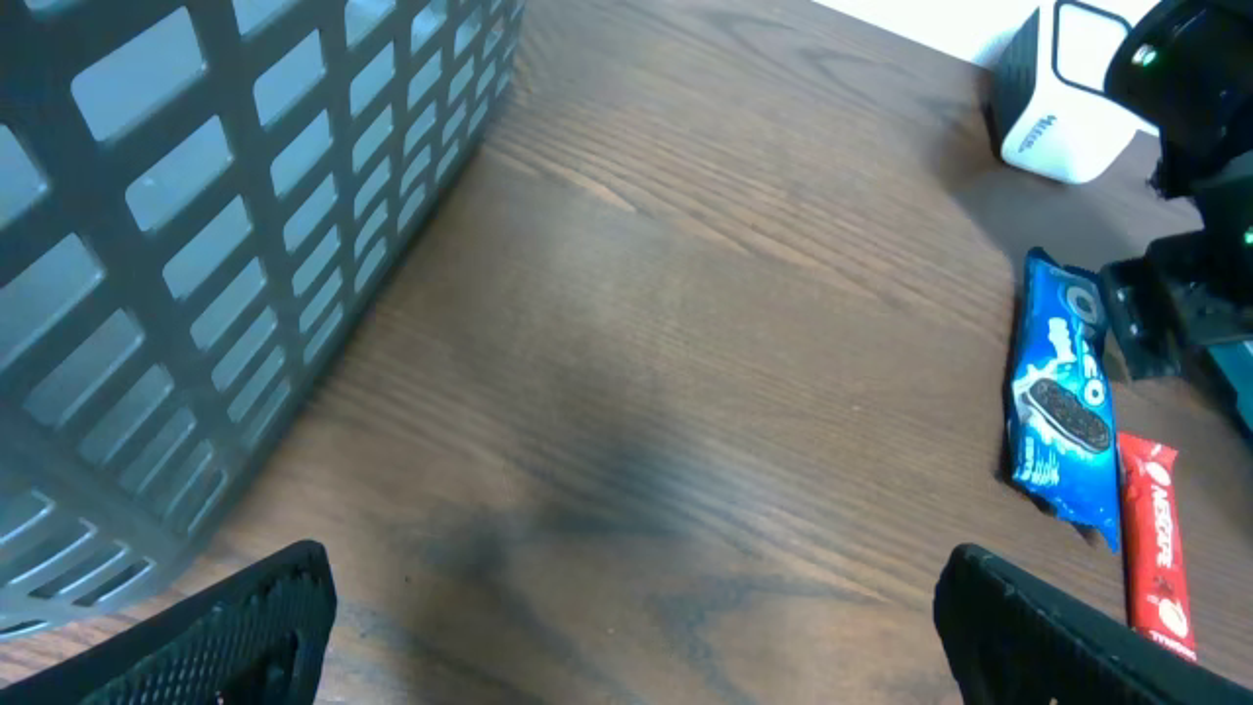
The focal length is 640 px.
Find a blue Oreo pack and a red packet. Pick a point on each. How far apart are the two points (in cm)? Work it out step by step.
Blue Oreo pack: at (1064, 451), depth ≈ 33.3 cm
Red packet: at (1160, 613), depth ≈ 30.6 cm
Gap across the image ≈ 8.0 cm
Depth gap = 33.3 - 30.6 = 2.7 cm
Straight-line distance = √(gap across the image² + depth gap²) = √(8.0² + 2.7²) = 8.4 cm
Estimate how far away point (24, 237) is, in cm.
9.8
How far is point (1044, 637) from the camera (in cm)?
7.3
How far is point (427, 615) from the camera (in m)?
0.246
